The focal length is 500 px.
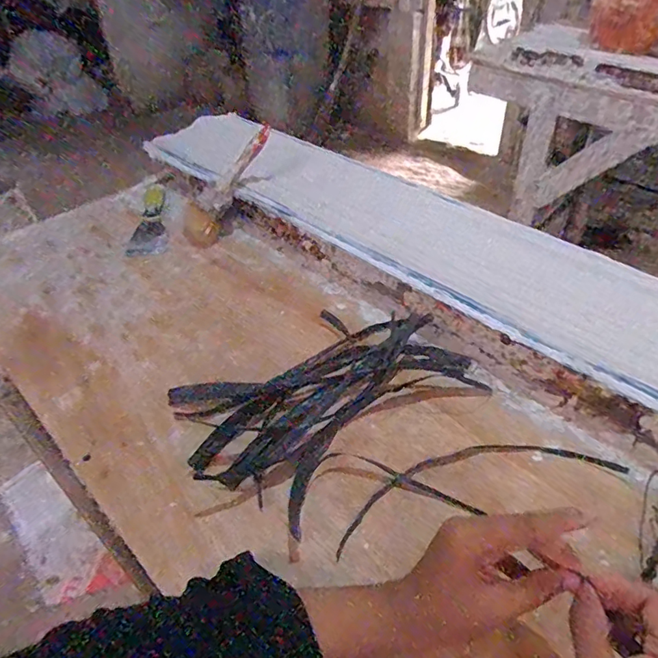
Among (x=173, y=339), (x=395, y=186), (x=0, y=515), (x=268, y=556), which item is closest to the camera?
(x=268, y=556)

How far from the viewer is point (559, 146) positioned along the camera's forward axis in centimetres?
135.3

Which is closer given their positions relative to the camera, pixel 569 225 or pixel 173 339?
pixel 173 339

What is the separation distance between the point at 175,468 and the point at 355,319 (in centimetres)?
28.1

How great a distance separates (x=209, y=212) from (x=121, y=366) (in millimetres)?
299

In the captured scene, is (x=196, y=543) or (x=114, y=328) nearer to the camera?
(x=196, y=543)

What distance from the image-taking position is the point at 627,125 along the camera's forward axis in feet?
3.991

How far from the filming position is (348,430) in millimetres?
499

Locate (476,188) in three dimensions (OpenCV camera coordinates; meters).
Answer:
(0.770, -0.732, 2.601)

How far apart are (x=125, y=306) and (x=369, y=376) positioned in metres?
0.332

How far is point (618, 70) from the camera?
3.932 ft

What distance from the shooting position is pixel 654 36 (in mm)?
1151

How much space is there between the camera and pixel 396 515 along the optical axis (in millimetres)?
436

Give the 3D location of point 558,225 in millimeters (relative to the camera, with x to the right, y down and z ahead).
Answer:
(968, -437, 2097)

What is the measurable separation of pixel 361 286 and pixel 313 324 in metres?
0.092

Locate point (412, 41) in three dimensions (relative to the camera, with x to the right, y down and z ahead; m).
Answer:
(0.431, -1.482, 2.570)

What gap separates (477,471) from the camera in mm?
468

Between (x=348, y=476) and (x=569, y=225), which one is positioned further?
(x=569, y=225)

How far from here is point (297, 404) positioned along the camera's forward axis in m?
0.514

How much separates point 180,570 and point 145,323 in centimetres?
31.1

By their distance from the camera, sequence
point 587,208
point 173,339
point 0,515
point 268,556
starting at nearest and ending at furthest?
point 268,556
point 173,339
point 0,515
point 587,208

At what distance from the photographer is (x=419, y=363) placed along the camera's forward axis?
0.553m

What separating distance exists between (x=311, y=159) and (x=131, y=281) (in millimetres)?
329
